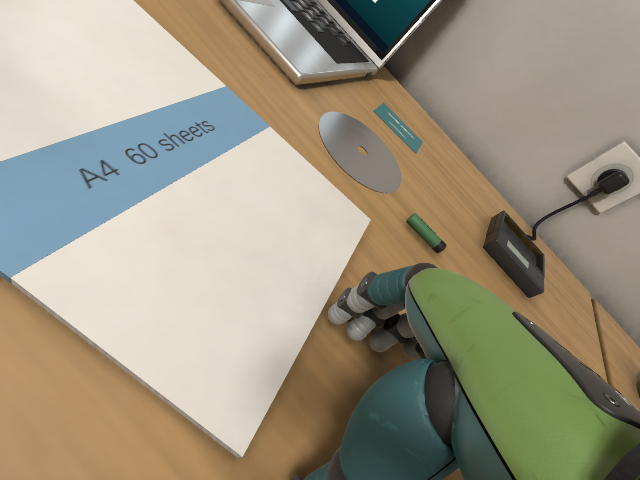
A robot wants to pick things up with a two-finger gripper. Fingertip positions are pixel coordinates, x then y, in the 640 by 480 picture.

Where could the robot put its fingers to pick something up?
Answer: [[403, 213], [445, 256]]

